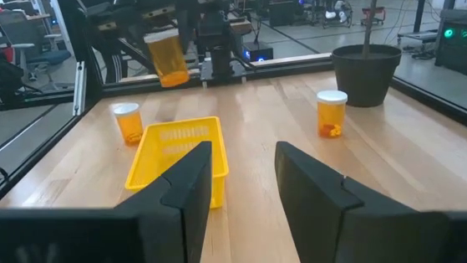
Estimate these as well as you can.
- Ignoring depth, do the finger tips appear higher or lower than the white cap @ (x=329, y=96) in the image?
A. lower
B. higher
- A
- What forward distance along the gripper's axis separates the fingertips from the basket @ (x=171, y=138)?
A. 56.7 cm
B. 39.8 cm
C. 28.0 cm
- C
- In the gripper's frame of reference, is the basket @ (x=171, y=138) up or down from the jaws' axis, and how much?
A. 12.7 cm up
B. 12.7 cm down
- B
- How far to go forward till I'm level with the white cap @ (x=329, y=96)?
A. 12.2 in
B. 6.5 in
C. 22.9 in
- A
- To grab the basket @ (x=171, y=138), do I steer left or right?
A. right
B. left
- B
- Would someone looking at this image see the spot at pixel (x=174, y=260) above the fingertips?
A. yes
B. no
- B
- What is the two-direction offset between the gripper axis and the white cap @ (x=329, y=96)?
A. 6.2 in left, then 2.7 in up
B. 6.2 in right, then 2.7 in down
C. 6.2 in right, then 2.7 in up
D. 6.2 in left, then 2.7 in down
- B
